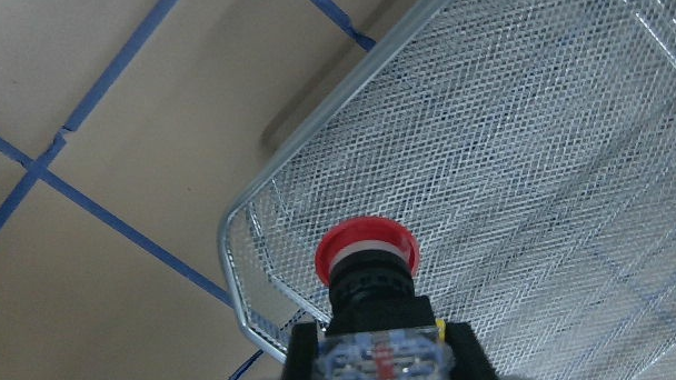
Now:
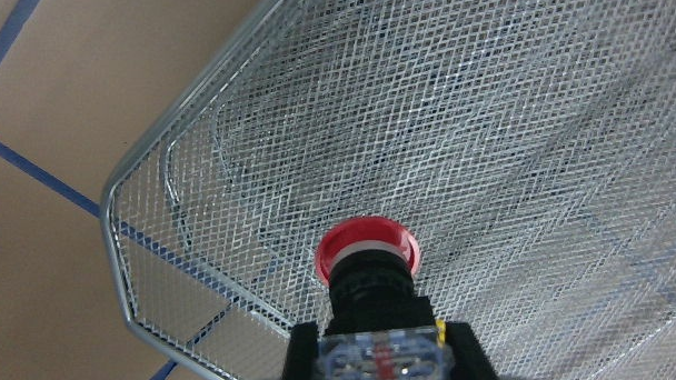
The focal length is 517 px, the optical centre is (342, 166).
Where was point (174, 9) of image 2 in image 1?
[241, 74]
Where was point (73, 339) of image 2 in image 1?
[122, 376]
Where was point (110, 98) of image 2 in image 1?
[179, 149]
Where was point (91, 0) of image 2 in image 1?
[171, 66]
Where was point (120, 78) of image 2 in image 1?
[190, 132]
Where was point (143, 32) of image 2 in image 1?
[214, 93]
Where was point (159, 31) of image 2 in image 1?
[227, 92]
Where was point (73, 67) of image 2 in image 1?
[150, 122]
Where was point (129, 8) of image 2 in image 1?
[203, 73]
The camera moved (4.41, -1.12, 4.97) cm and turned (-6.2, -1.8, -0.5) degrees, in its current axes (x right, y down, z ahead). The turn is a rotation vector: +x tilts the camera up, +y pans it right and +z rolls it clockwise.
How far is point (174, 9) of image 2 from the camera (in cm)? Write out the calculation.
Same point in image 1: (241, 74)
Lens distortion: small
With the camera's turn undone = (241, 74) rotated by (6.2, 1.8, 0.5) degrees = (256, 15)
Parallax in x = 256 − 174 = 82 px
Pixels from centre = 256 − 342 = -86 px
Depth = (focal length × move right − pixels from centre × move ahead) / parallax = (517 × 4.41 − (-86) × 4.97) / 82 = (2279.97 − (-427.42)) / 82 = 2707.39 / 82 = 33.0 cm
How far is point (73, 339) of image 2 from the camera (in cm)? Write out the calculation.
Same point in image 1: (122, 376)
Lens distortion: small
With the camera's turn undone = (122, 376) rotated by (6.2, 1.8, 0.5) degrees = (147, 309)
Parallax in x = 147 − 73 = 74 px
Pixels from centre = 147 − 342 = -195 px
Depth = (focal length × move right − pixels from centre × move ahead) / parallax = (517 × 4.41 − (-195) × 4.97) / 74 = (2279.97 − (-969.15)) / 74 = 3249.12 / 74 = 43.9 cm
